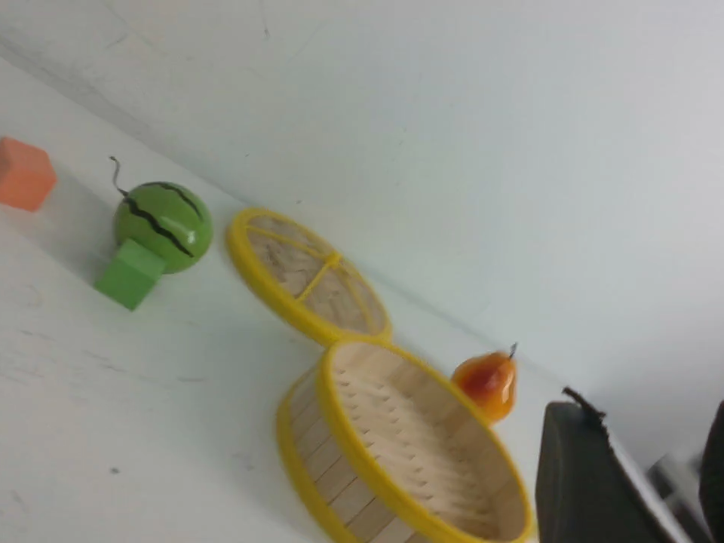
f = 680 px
Given 120 cm, is pixel x=144, y=312 nearer the camera than that? Write 1 for yes and 0 for no.
1
Please tell me the depth of pixel x=707, y=136 as seen from the camera. Use cm. Just the number.
88.9
Along the camera's viewing axis, how much farther is pixel x=621, y=236 than pixel x=610, y=31, in cm? Just the number.
18.9
What's the depth of pixel x=56, y=482 in this frame, in cm? Just the number.
36.8
Which of these two is further from the camera: pixel x=470, y=388, pixel x=150, y=381?
pixel x=470, y=388
